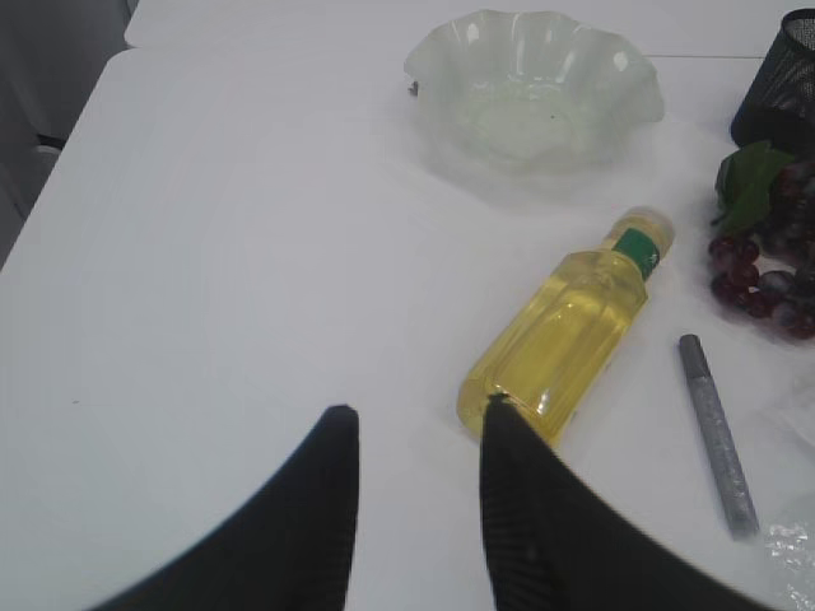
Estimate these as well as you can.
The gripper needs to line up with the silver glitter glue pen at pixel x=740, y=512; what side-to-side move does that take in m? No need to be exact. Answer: right: 0.18 metres
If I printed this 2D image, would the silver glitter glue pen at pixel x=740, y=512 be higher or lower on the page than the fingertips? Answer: lower
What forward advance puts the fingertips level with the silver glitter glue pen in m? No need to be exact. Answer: about 0.18 metres
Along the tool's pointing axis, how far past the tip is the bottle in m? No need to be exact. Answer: about 0.22 metres
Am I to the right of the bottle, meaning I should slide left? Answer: no
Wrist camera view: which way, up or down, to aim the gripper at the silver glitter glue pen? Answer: down
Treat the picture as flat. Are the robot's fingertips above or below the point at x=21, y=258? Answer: below
